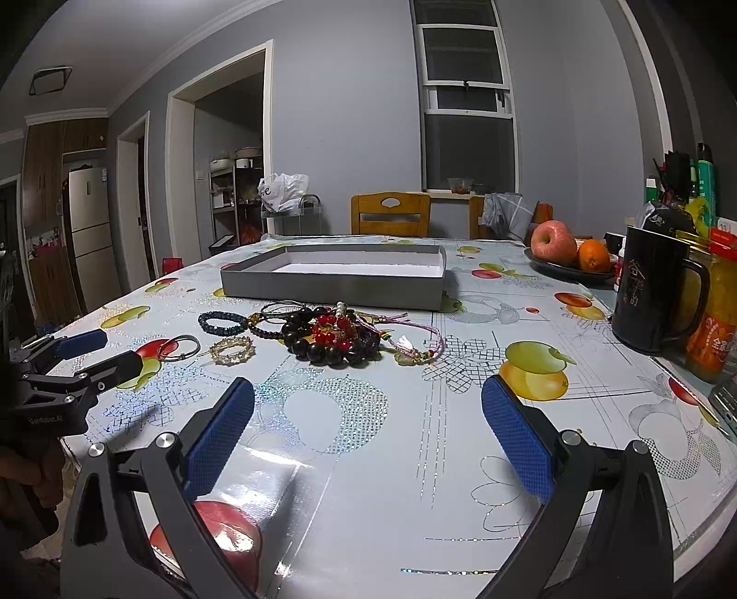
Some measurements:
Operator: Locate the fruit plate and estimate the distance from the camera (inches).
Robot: 571,272, 14.8in
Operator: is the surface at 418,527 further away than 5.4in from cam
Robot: No
